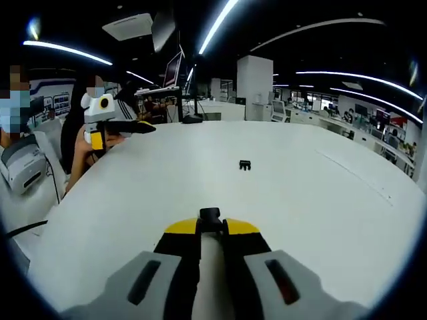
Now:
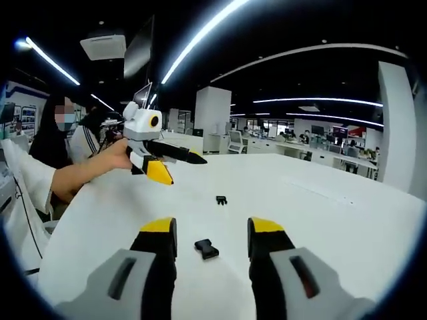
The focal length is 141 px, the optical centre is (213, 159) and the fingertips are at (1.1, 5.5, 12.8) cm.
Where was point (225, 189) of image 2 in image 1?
[250, 154]
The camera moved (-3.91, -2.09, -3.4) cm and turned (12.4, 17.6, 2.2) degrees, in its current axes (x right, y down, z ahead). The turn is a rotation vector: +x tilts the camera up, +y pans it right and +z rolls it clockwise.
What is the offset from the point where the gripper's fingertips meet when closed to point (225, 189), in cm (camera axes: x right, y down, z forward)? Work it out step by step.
Same point in image 1: (250, 154)
Lens distortion: too large to triangulate
Estimated depth ≈ 36.6 cm
Right of the camera ≈ 3.2 cm
Down from the camera ≈ 8.1 cm
From the fingertips = (right, down, depth) - fingertips = (3.2, 8.1, 36.6) - (1.1, 5.5, 12.8) = (2.1, 2.6, 23.8) cm
Between the fingers? no
